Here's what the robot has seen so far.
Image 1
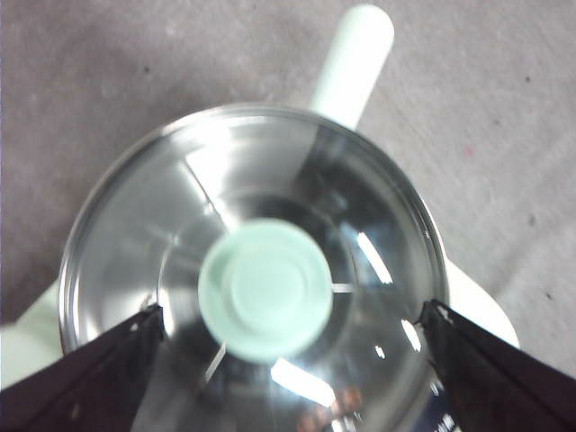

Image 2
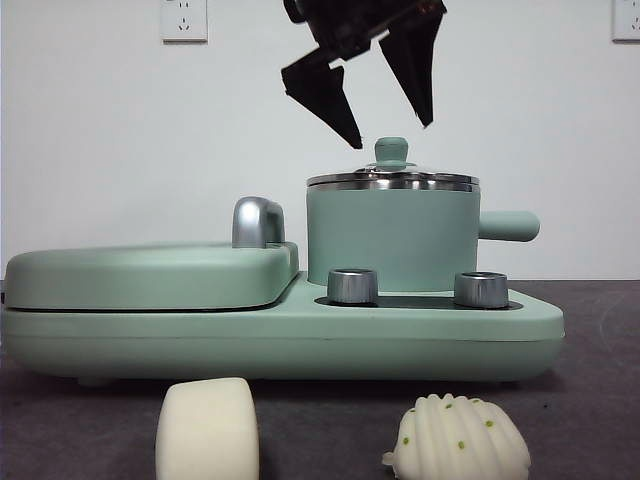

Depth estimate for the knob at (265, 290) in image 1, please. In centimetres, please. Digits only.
12.7
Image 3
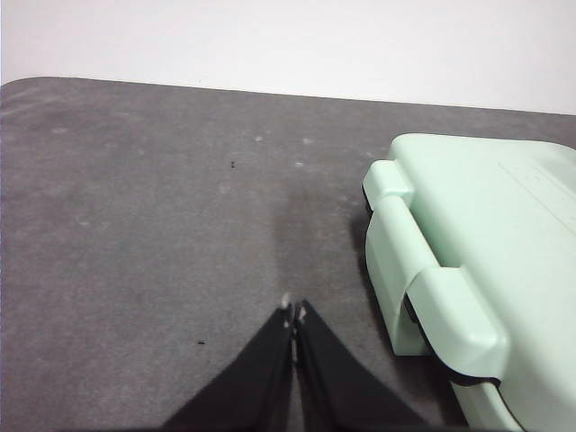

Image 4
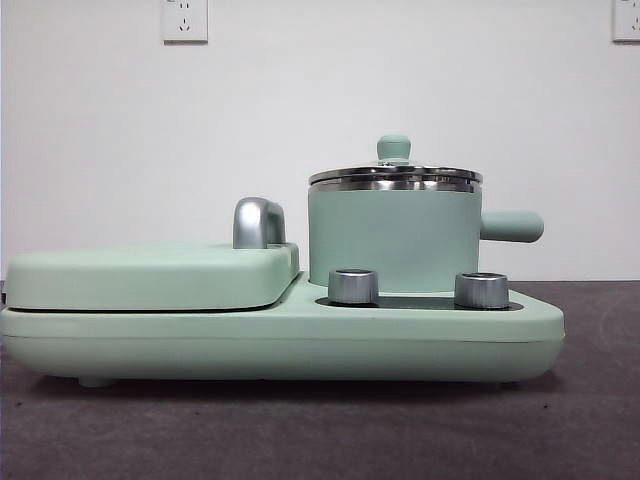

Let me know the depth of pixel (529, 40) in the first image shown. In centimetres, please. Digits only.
37.0
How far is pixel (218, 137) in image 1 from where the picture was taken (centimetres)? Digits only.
17.8
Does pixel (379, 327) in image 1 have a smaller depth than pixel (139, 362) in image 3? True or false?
true
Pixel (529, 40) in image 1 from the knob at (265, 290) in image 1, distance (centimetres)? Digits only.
37.6
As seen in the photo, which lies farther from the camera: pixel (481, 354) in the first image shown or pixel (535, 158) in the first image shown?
pixel (535, 158) in the first image shown
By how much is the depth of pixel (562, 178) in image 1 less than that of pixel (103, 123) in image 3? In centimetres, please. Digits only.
15.6
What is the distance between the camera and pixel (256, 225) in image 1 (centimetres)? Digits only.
15.1
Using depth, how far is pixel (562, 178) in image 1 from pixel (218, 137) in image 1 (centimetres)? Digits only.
31.5
